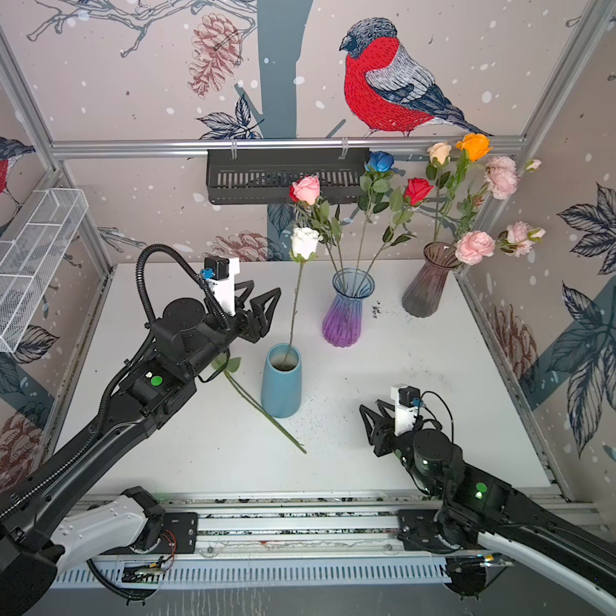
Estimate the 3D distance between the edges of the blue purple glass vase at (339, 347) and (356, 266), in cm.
24.1
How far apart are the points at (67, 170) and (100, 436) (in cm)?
83.8
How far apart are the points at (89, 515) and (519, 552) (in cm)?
66.6
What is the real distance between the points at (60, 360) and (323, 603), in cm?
84.6
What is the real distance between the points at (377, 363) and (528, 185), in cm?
62.6
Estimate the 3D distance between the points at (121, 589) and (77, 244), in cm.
88.9
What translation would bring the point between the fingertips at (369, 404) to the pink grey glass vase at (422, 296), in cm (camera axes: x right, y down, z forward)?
22.6, -23.3, 26.6
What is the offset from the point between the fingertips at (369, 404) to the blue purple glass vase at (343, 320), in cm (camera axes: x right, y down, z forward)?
0.5, -16.3, 29.2
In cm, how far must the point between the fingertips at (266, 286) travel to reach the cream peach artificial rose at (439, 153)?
58.1
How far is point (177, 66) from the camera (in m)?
0.857
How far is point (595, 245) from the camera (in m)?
0.751
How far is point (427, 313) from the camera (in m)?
1.085
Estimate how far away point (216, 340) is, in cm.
57.0
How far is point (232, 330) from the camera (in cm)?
58.8
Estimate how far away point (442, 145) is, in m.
0.901
